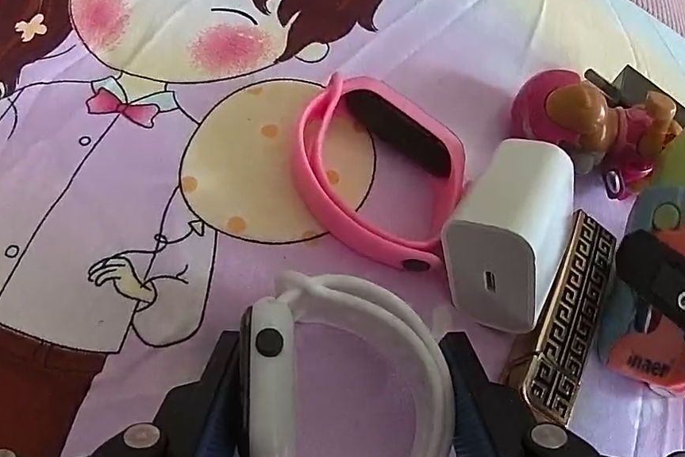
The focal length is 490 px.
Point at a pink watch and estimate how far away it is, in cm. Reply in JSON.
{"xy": [374, 105], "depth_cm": 15.6}
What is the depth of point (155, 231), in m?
0.13
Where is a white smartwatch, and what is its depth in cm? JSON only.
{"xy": [356, 306], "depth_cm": 10.9}
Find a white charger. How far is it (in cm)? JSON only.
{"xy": [506, 238], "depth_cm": 11.7}
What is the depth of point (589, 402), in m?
0.14
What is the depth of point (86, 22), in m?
0.16
